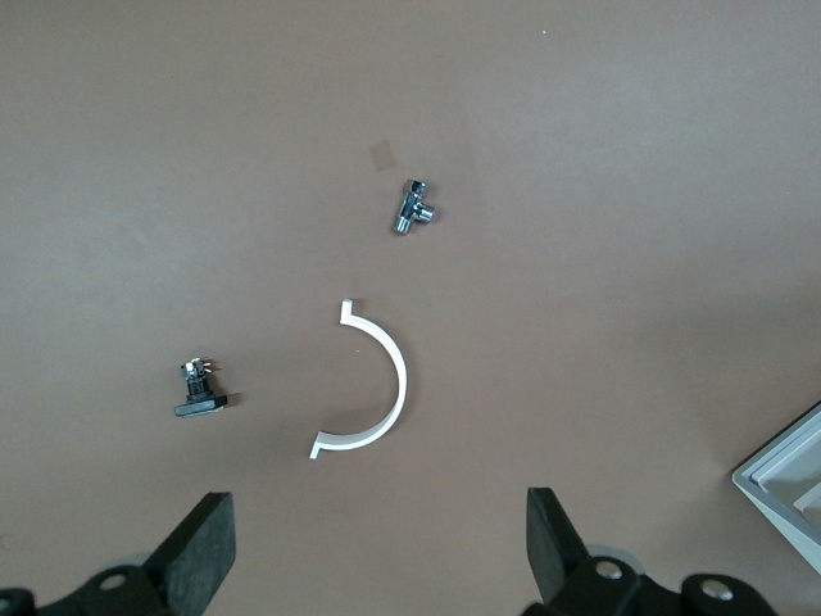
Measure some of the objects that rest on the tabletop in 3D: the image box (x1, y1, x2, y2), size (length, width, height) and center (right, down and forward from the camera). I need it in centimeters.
1. black metal connector: [174, 358, 227, 417]; [6.3, 5.6, 2.2]; [-24.4, 9.4, 58.3] cm
2. white curved plastic part: [310, 299, 408, 459]; [19.1, 9.3, 1.5]; [-5.2, 9.1, 58.1] cm

